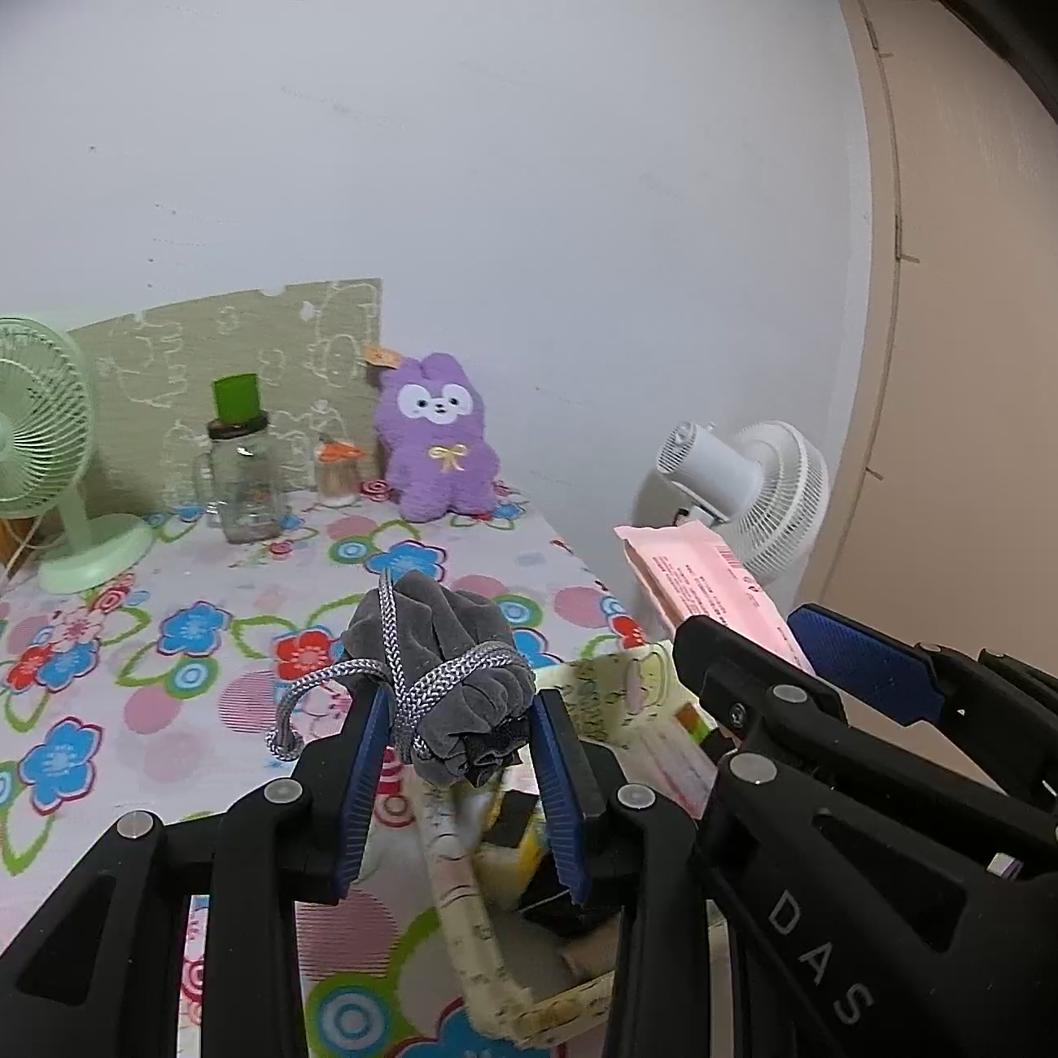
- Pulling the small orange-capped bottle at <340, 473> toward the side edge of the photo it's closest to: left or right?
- Left
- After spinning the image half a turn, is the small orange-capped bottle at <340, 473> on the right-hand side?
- Yes
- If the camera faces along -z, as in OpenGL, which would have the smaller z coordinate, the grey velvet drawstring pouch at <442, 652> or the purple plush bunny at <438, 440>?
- The purple plush bunny
